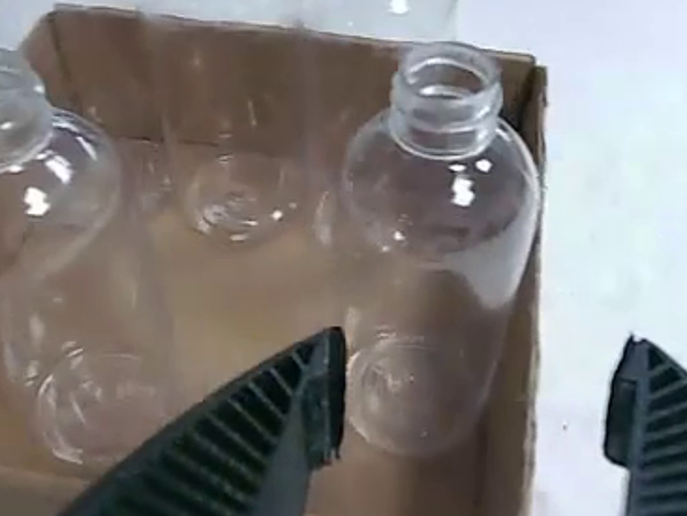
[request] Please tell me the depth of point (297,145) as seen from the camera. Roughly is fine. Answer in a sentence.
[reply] From the lens, point (297,145) is about 0.26 meters away.
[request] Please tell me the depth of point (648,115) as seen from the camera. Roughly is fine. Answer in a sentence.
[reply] From the lens, point (648,115) is about 0.31 meters away.
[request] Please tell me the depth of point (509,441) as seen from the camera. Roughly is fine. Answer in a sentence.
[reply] From the lens, point (509,441) is about 0.19 meters away.
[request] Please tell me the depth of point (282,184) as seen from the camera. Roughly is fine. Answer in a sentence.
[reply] From the lens, point (282,184) is about 0.27 meters away.
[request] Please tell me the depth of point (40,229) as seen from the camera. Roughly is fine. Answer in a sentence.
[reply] From the lens, point (40,229) is about 0.17 meters away.
